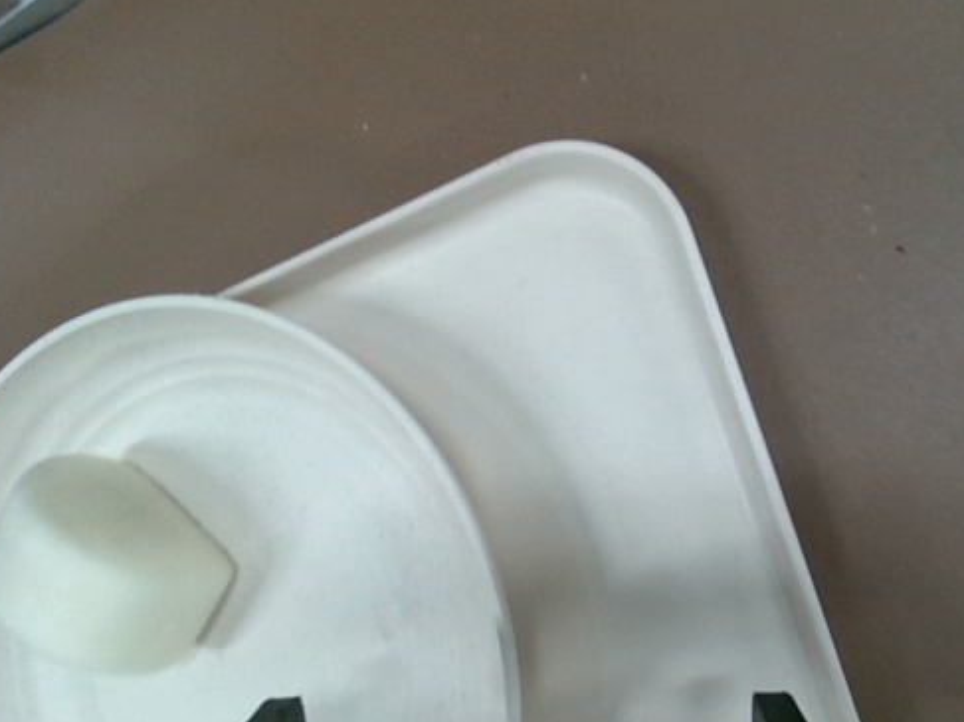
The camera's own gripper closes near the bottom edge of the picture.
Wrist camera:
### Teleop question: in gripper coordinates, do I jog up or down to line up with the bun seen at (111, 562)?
up

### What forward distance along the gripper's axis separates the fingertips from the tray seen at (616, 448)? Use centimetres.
2.8

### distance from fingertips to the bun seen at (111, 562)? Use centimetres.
11.5

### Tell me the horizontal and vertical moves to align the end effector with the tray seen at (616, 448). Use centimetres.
2.0 to the right, 5.3 up

